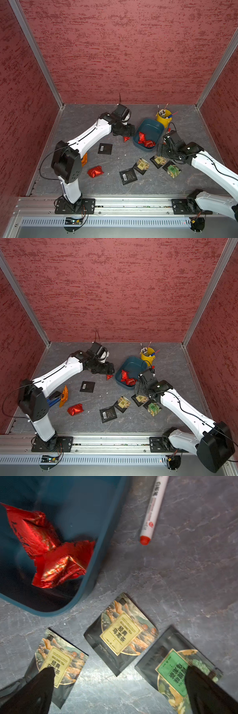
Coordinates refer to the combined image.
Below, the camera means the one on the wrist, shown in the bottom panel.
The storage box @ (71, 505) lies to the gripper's left.
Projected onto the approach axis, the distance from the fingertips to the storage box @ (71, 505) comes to eight inches.
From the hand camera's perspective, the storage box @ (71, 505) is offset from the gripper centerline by four inches up.
